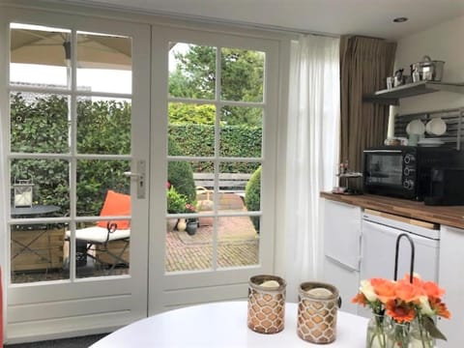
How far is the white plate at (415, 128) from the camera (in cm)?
284.7
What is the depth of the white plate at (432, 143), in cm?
260.0
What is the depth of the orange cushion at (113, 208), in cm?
267.6
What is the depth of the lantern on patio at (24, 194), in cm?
248.2
